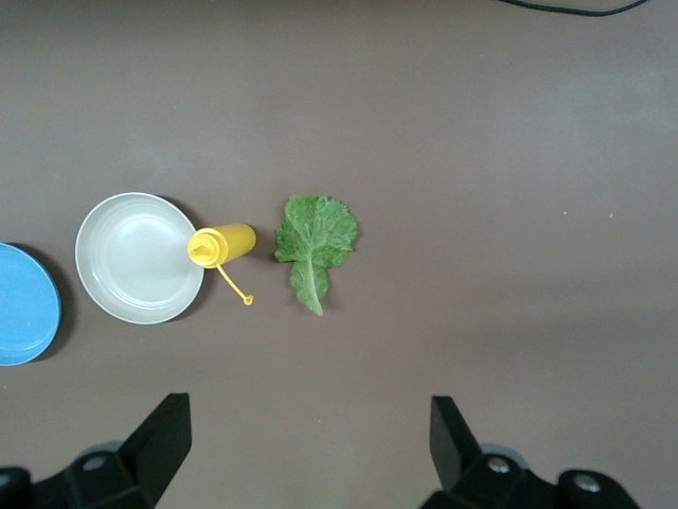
Given the gripper's current pointing direction, how far ahead of the fingertips is the lettuce?
a) 43.2 centimeters b) 9.0 centimeters c) 19.7 centimeters d) 4.1 centimeters
Answer: a) 43.2 centimeters
Gripper pointing at the lettuce with under 5 centimeters of offset from its axis?
a) Yes b) No
Answer: a) Yes
